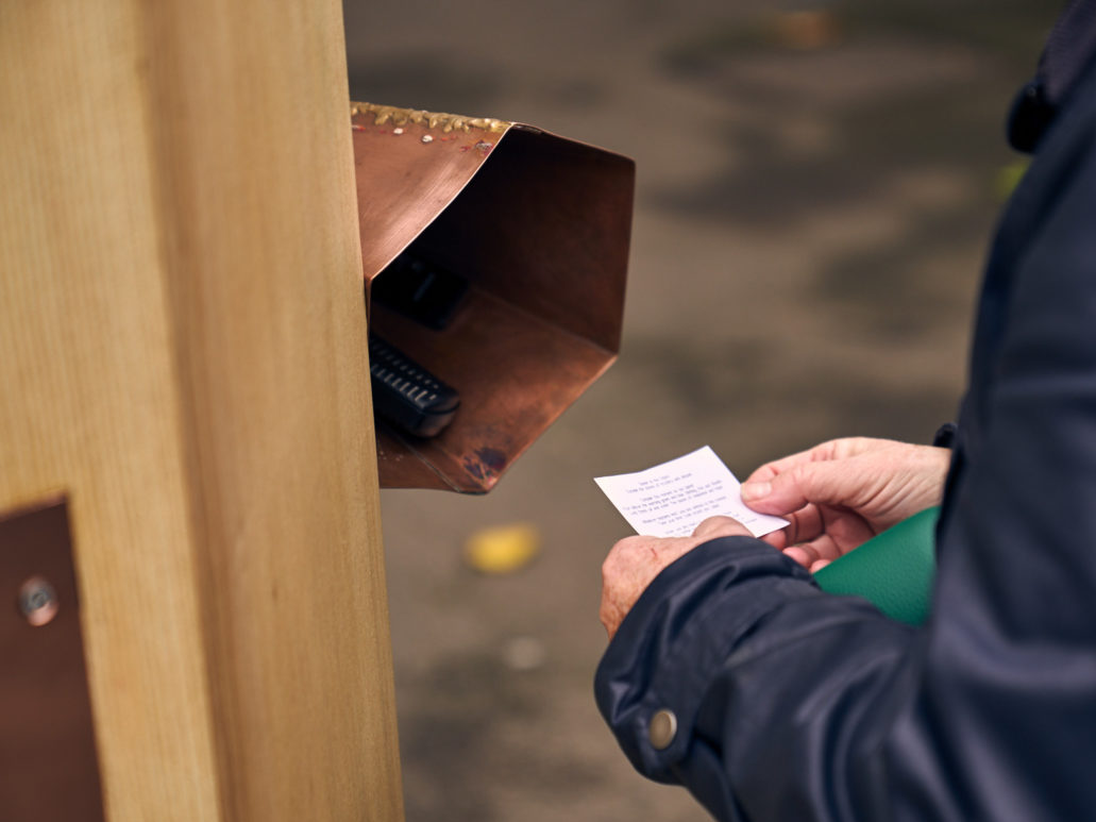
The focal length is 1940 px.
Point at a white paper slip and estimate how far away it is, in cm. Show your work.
Position in the image: (684, 497)
Opposite edges: (601, 490), (788, 522)
Size in the image = sqrt((788 - 601)^2 + (522 - 490)^2) = 190 px
Real size: about 11.0 cm
Depth = focal length * real size / size in the image = 1940 * 11.0 / 190 = 112.3 cm
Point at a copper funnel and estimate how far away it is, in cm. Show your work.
Position in the image: (508, 270)
Opposite edges: (486, 120), (500, 476)
Size in the image = sqrt((500 - 486)^2 + (476 - 120)^2) = 356 px
Real size: about 19.9 cm
Depth = focal length * real size / size in the image = 1940 * 19.9 / 356 = 108.4 cm
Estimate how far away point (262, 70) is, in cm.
79.9
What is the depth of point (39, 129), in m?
0.742
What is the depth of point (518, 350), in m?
1.100
